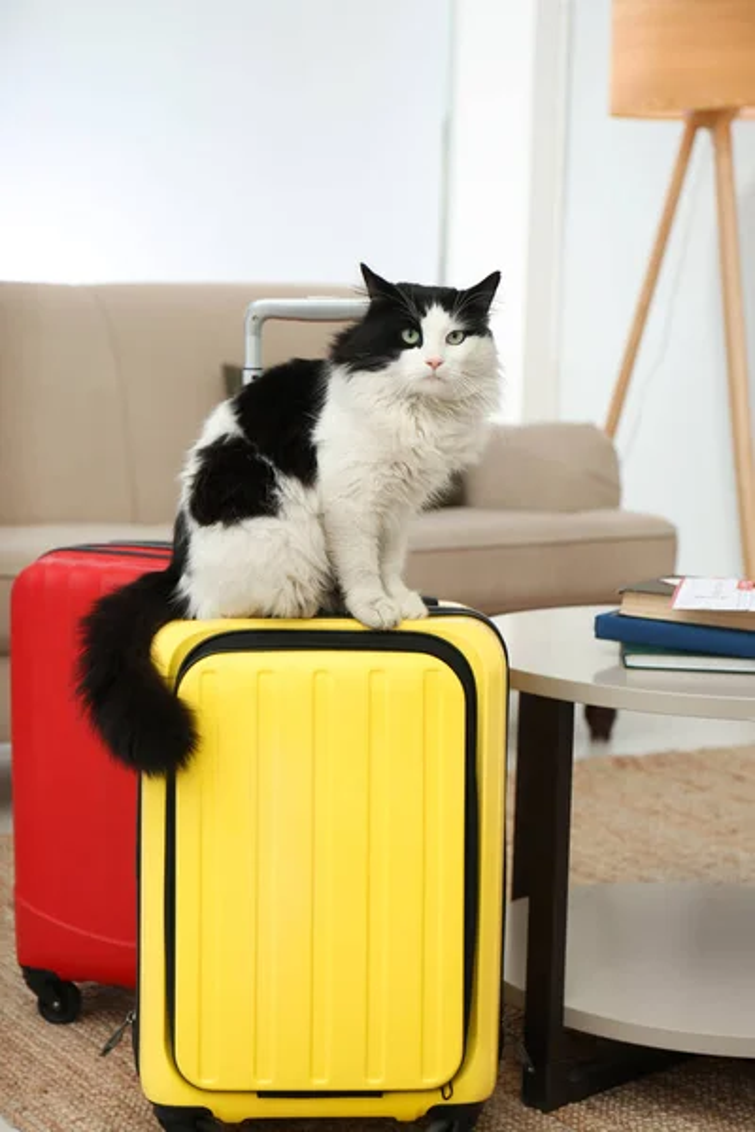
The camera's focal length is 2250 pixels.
**Question:** I need to know: is the yellow suitcase @ (325, 874) nearer the camera than the red suitcase @ (68, 785) is? Yes or no?
**Answer:** yes

**Question:** How far from the red suitcase @ (68, 785) is the coffee table leg @ (546, 919)?
**Answer:** 1.9 feet

**Question:** Estimate depth: the coffee table leg @ (546, 919).
**Answer:** 7.6 feet

**Question:** How far off is the black and white cat @ (302, 499) from whoever took this picture?
**Answer:** 7.5 feet

**Question:** From the yellow suitcase @ (325, 874), how far is point (401, 946)?
**Answer:** 0.3 feet

